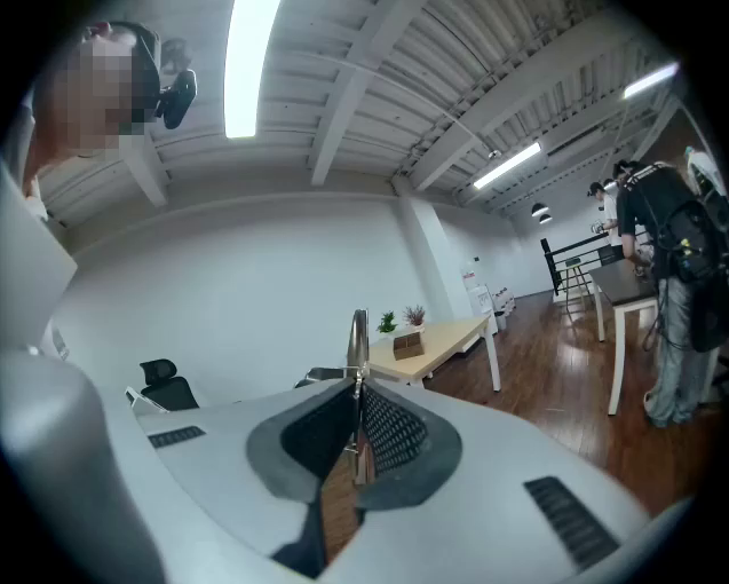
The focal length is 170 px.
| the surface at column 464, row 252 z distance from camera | 3.05 m |
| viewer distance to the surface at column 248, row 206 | 1.55 m |
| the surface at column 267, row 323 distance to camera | 1.44 m |
